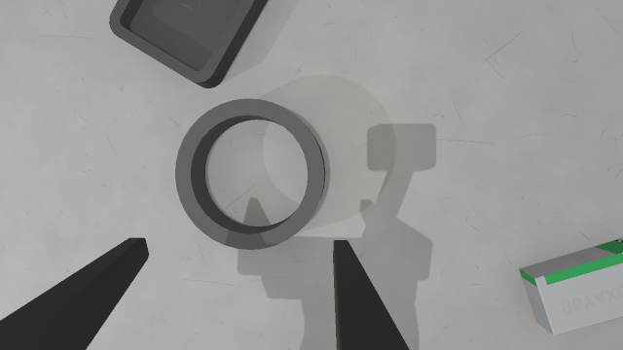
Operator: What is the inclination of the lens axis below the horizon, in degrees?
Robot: ~85 deg
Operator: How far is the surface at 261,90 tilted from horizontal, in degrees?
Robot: ~0 deg
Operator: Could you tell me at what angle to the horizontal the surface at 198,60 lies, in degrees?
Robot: ~0 deg
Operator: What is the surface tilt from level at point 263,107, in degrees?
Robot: ~0 deg
